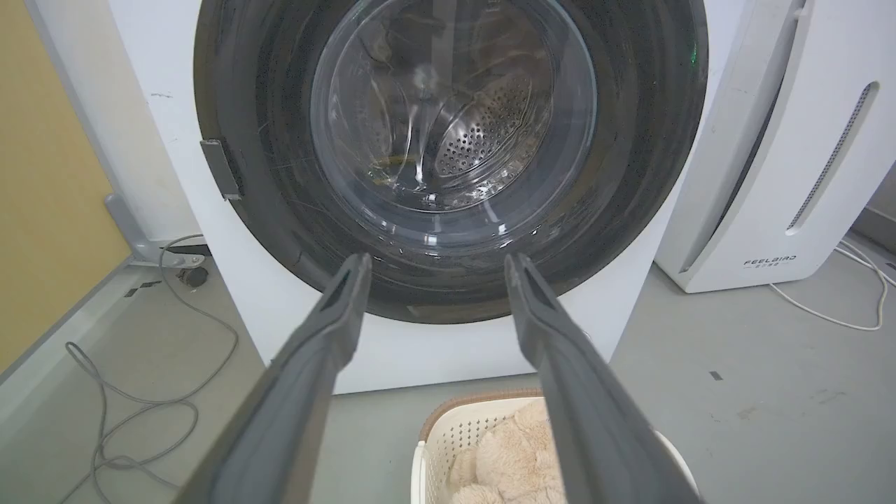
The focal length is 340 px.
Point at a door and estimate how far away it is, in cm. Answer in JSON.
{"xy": [630, 140], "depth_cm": 36.0}
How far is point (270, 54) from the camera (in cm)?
29.7
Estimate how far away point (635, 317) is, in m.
0.792
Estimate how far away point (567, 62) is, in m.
0.362
